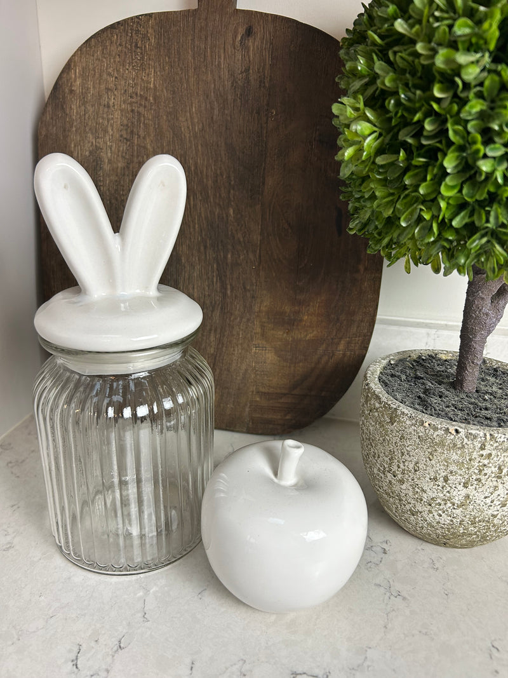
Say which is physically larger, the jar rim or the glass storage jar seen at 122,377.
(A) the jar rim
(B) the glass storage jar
(B) the glass storage jar

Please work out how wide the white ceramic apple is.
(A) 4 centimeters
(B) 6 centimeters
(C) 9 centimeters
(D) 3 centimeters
(C) 9 centimeters

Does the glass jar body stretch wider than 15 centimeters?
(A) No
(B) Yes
(A) No

